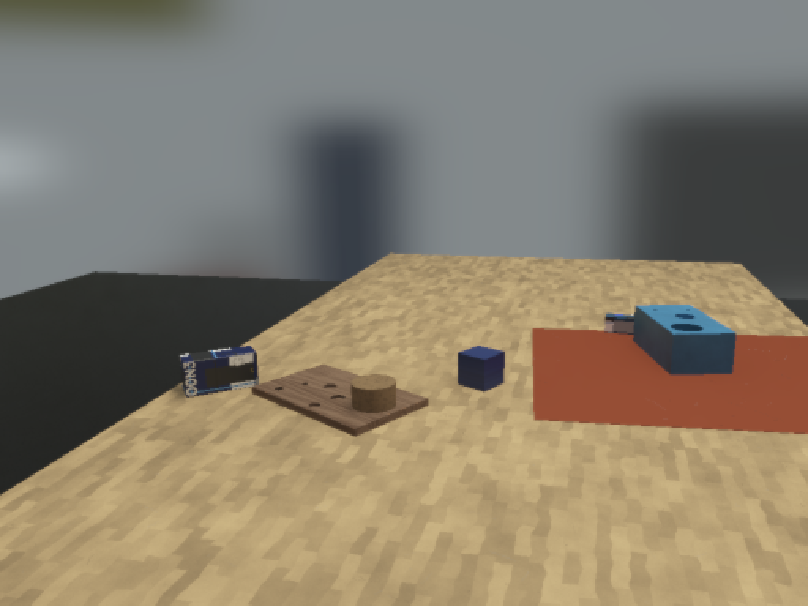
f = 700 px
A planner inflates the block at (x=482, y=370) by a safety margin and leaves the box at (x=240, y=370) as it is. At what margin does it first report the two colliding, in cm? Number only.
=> 22.6
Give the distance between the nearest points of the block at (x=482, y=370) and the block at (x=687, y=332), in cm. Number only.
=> 19.4
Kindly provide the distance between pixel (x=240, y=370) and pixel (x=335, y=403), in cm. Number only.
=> 13.2
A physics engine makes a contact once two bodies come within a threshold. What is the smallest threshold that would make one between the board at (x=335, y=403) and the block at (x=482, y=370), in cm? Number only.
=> 6.9
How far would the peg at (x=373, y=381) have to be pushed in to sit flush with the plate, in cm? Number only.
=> 2.5
